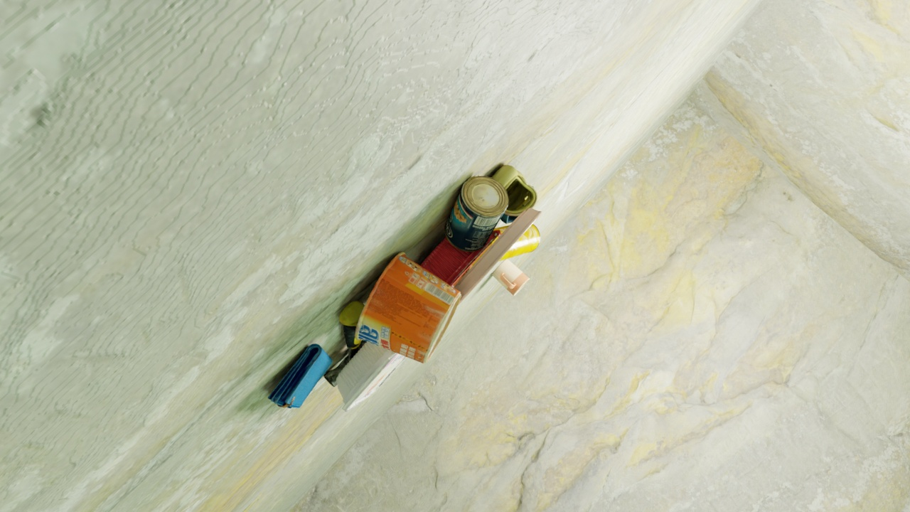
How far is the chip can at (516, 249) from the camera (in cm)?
133.4
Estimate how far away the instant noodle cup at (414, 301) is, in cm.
98.3
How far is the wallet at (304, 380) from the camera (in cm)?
100.2
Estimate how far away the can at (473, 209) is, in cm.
101.6
